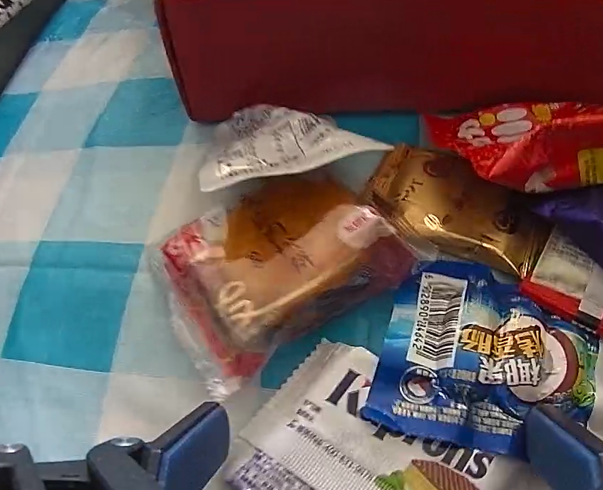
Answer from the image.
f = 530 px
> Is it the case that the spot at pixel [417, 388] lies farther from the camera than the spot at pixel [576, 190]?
no
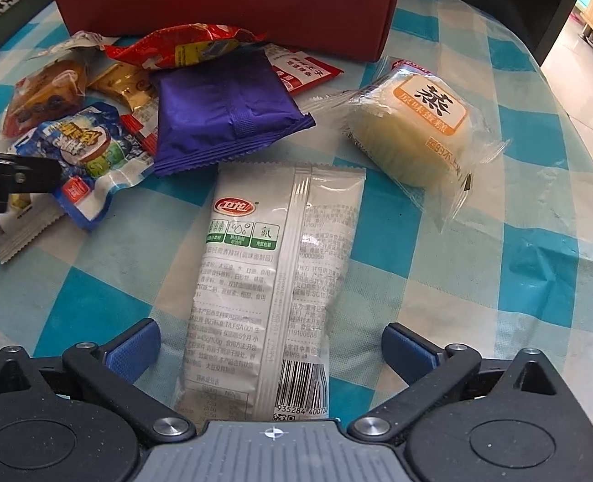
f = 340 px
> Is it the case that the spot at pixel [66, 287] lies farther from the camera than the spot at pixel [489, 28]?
no
